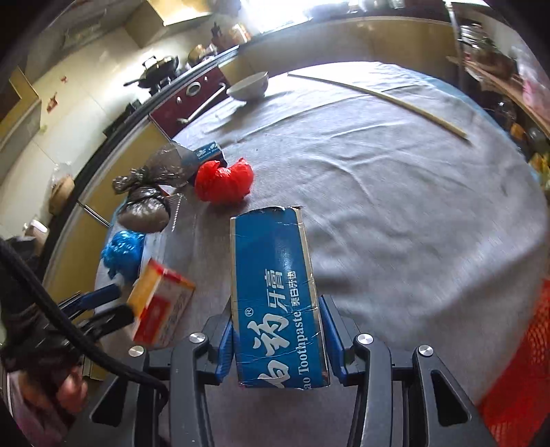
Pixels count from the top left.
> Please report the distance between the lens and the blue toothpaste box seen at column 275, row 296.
About 9.6 cm.
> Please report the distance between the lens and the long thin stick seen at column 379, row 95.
About 26.0 cm.
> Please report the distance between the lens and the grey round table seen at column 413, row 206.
About 15.5 cm.
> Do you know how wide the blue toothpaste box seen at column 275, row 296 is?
About 4.1 cm.
